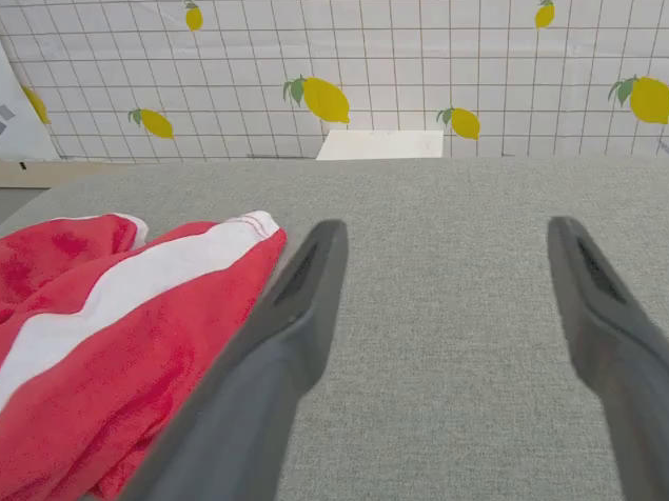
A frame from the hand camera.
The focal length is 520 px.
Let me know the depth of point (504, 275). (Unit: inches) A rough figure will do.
Roughly 12 in.
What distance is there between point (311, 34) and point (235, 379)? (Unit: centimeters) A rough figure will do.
Roughly 88 cm.
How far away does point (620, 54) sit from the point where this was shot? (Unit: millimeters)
Roughly 770 mm.
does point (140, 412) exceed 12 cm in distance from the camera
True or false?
True.
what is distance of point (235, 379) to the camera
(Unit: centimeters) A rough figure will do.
Roughly 8 cm.
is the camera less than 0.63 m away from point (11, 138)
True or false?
False.
